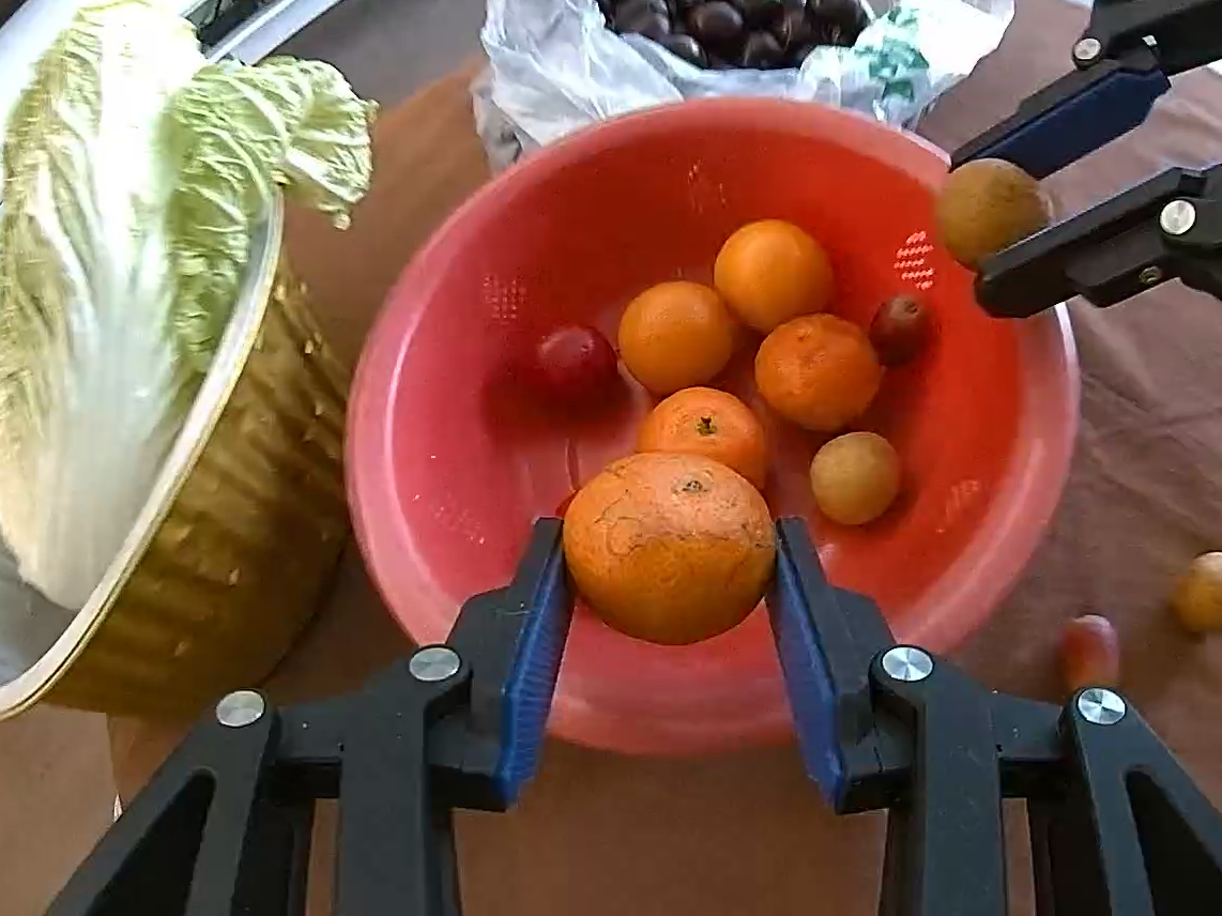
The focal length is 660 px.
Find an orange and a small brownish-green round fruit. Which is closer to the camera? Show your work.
Orange: at (667, 537), depth ≈ 10.0 cm
Small brownish-green round fruit: at (988, 204), depth ≈ 12.5 cm
Comparison: 10.0 < 12.5
Answer: orange
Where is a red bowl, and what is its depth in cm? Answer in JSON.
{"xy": [625, 204], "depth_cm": 22.7}
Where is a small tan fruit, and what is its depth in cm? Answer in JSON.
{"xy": [1213, 591], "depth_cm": 13.2}
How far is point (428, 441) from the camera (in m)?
0.184
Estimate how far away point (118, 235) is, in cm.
13.7
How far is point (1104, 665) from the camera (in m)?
0.136
